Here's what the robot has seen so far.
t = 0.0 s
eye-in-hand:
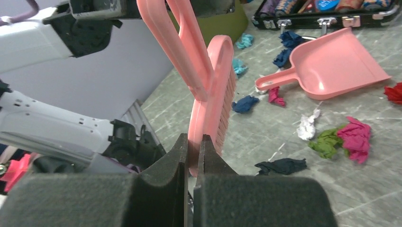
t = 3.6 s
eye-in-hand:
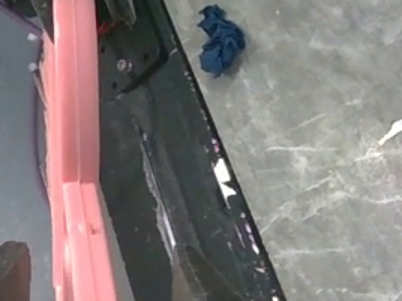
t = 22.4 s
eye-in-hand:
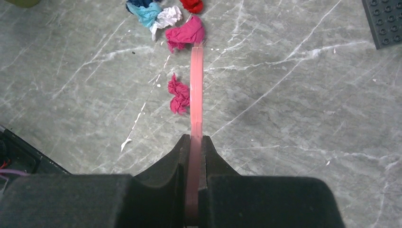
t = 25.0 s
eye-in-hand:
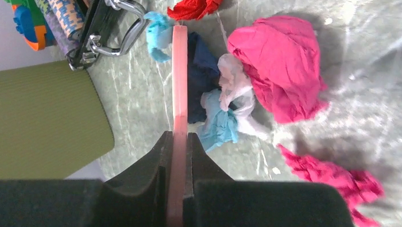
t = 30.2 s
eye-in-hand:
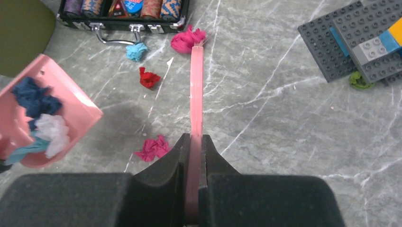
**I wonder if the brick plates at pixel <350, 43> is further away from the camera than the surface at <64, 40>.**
No.

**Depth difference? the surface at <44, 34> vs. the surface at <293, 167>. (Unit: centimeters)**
11.1

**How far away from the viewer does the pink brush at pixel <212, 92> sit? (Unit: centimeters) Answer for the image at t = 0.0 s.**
13.6

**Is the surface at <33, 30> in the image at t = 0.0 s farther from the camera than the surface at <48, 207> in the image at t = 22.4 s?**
Yes.

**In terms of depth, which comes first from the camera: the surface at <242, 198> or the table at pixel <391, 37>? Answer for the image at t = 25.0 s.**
surface at <242, 198>

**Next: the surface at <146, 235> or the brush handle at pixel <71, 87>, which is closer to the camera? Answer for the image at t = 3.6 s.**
brush handle at pixel <71, 87>

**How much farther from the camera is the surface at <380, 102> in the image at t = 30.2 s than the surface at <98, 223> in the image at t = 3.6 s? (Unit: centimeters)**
23.1

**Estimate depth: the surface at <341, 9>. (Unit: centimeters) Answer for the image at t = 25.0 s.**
14.5

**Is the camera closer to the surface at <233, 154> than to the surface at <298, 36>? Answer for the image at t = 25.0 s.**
No.

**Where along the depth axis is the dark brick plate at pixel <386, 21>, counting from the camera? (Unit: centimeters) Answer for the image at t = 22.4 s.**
32.1

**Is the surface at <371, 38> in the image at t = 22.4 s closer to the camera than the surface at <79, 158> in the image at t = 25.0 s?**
Yes.

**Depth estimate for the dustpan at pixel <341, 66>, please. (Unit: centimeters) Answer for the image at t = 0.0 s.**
38.2

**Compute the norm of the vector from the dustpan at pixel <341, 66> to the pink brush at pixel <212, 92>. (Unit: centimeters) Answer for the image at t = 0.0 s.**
35.9

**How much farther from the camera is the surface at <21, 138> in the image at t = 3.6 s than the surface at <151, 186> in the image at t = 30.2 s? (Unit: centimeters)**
59.4

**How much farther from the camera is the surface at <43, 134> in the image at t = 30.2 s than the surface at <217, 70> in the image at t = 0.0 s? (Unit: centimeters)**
14.5

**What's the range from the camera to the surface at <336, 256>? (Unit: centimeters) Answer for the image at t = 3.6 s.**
41.0

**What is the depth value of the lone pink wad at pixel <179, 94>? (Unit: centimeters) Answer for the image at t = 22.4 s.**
37.0

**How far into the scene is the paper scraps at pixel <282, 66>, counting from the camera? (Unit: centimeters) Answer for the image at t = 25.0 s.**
14.5

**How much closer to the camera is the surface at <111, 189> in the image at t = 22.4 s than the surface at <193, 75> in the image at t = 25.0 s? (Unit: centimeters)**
16.0

